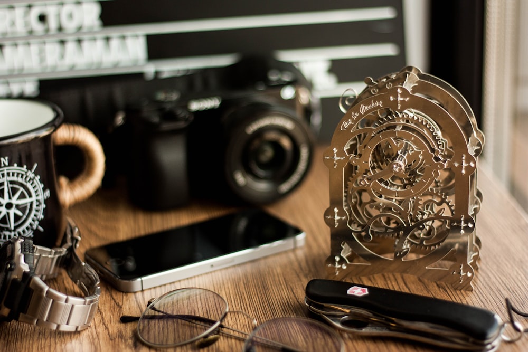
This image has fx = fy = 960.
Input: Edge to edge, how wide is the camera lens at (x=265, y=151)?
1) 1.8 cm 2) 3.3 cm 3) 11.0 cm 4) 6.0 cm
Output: 4)
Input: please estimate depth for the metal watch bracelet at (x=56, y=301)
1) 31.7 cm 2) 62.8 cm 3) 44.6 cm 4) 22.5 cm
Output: 3)
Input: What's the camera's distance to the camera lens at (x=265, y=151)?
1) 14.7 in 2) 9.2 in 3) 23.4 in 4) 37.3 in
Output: 3)
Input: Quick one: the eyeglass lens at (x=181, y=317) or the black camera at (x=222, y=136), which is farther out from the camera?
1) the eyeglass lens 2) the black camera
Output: 2)
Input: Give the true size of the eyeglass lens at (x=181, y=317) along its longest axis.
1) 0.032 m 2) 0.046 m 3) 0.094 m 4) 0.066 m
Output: 2)
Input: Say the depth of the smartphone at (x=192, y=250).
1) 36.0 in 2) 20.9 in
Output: 2)
